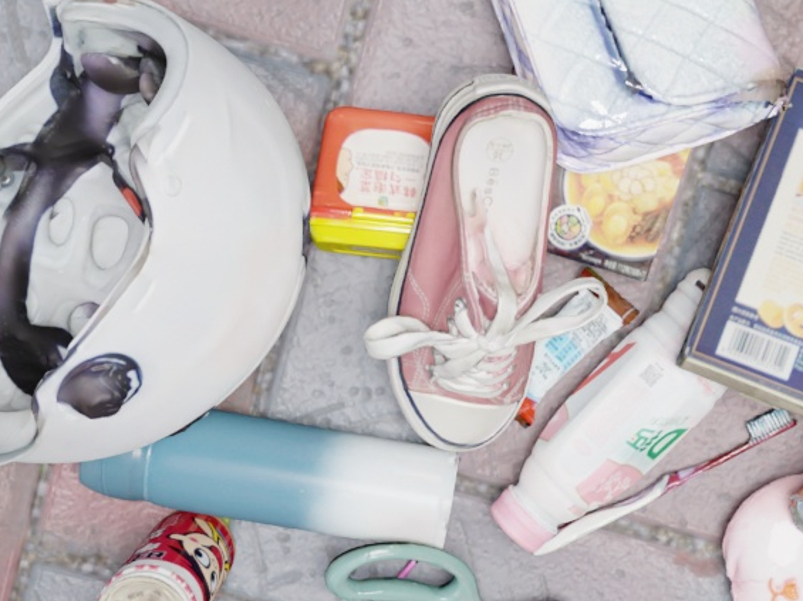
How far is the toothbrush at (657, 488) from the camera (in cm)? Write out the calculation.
Edge pixels: (533, 550), (790, 414)
Real span parallel to the image plane ~ 18.3 cm
Span in the image = sqrt((790 - 533)**2 + (550 - 414)**2) = 291 px
Focal length ~ 1300 px
Distance from the camera = focal length * real span / span in the image = 1300 * 18.3 / 291 = 81.8 cm
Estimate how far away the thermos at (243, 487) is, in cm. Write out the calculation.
Edge pixels: (80, 465), (447, 525)
Real span parallel to the image plane ~ 22.3 cm
Span in the image = sqrt((447 - 80)**2 + (525 - 465)**2) = 372 px
Distance from the camera = focal length * real span / span in the image = 1300 * 22.3 / 372 = 77.9 cm
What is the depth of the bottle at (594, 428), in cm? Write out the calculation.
Edge pixels: (709, 277), (490, 511)
Real span parallel to the image plane ~ 19.3 cm
Span in the image = sqrt((709 - 490)**2 + (511 - 277)**2) = 320 px
Distance from the camera = focal length * real span / span in the image = 1300 * 19.3 / 320 = 78.4 cm
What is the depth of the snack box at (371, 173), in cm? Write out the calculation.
Edge pixels: (383, 110), (356, 255)
Real span parallel to the image plane ~ 8.5 cm
Span in the image = sqrt((383 - 356)**2 + (255 - 110)**2) = 147 px
Distance from the camera = focal length * real span / span in the image = 1300 * 8.5 / 147 = 75.2 cm
